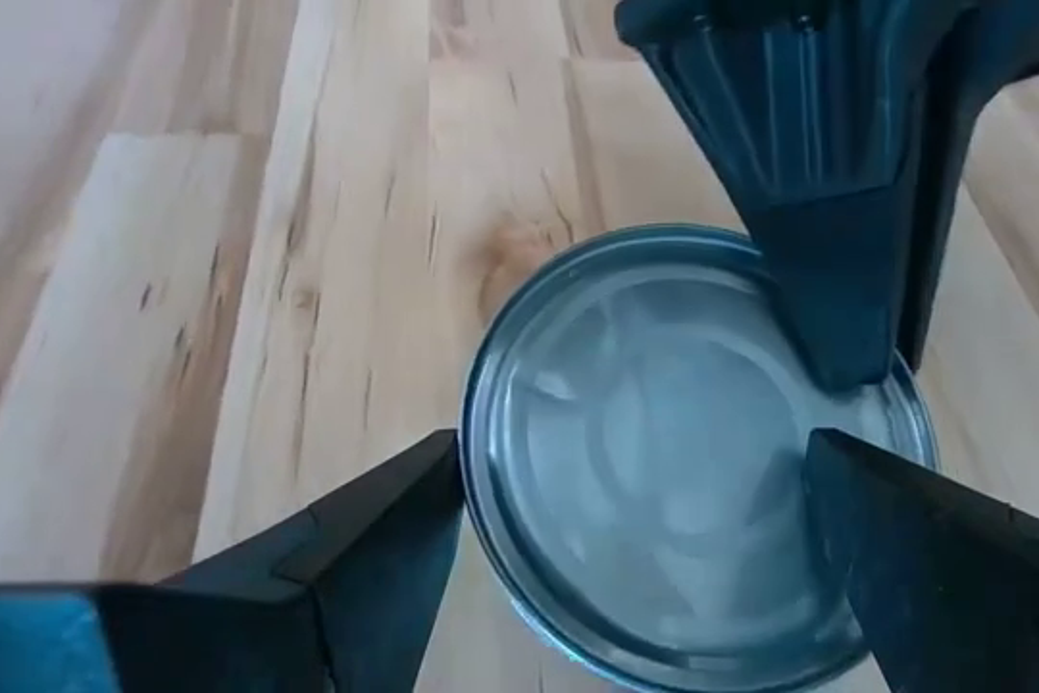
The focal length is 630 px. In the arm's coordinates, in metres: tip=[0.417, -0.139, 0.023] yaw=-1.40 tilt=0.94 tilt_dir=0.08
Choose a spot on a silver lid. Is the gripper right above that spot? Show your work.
Silver lid: pixel (682, 462)
Where the gripper would land: (646, 460)
Gap right in the picture ≈ 0.006 m
Gap up in the picture ≈ -0.001 m
Picture right, in the arm's axes = (cos(yaw), sin(yaw)) = (cos(-1.40), sin(-1.40)) = (0.170, -0.985)
Picture up, in the arm's axes = (-sin(yaw), cos(yaw)) = (0.985, 0.170)
Move = gap right · picture right + gap up · picture up = 0.006 · (0.170, -0.985) + (-0.001) · (0.985, 0.170) = (0.000, -0.006) m
Target = tip + move = (0.417, -0.139) + (0.000, -0.006) = (0.417, -0.145) m
Distance to move = √(0.000² + (-0.006)²) = 0.006 m
Lined up (within 0.02 m)? 0.006 < 0.02, so yes
